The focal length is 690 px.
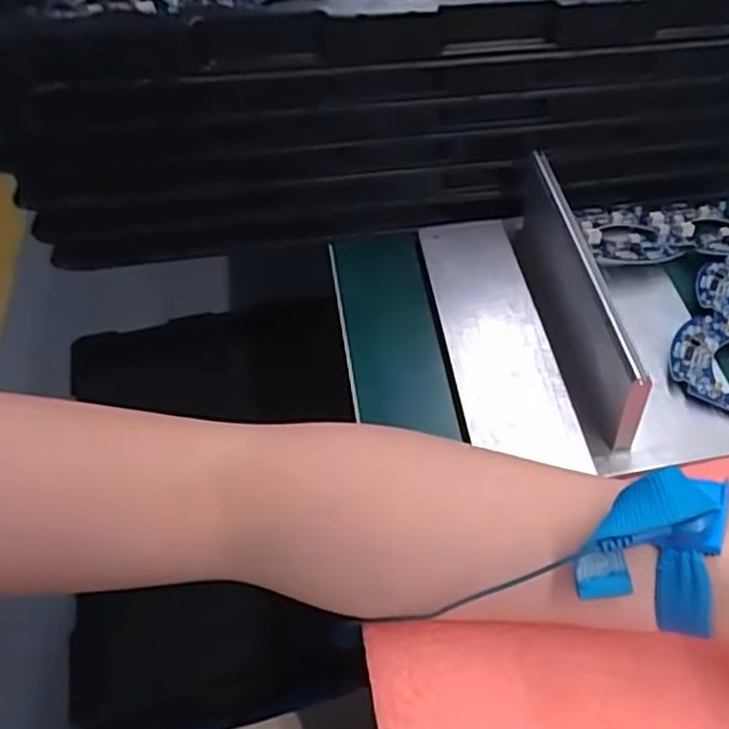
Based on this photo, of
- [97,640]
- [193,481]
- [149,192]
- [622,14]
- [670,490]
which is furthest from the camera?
[97,640]

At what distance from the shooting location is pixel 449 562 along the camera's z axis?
0.812ft

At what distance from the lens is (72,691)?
65.8 cm

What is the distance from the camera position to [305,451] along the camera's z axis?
276mm

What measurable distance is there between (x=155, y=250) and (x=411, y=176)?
0.158 metres

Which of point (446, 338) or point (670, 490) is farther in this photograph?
point (446, 338)

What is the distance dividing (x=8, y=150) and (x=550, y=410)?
30.4 centimetres

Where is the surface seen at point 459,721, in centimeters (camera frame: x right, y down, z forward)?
(3.5, 13.2, 24.4)

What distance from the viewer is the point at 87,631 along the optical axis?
2.202 feet

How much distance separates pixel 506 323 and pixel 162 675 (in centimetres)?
49.2

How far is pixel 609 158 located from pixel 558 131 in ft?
0.134

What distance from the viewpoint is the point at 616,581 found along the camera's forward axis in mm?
212

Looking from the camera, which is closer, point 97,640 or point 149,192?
point 149,192

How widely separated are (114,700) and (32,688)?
6.7cm

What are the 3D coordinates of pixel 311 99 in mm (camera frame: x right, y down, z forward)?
(-23, -138, 393)

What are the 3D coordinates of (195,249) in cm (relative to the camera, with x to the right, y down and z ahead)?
(-9.5, -6.6, 45.2)

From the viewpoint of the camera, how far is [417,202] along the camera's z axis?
1.451ft

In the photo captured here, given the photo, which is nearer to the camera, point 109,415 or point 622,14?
point 109,415

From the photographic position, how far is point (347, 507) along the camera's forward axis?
0.830 feet

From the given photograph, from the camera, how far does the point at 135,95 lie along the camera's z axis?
392 millimetres

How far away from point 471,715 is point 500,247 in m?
0.272

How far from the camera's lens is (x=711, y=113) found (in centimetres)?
40.9

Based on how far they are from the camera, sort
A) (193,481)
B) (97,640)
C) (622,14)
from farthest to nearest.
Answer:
(97,640) → (622,14) → (193,481)
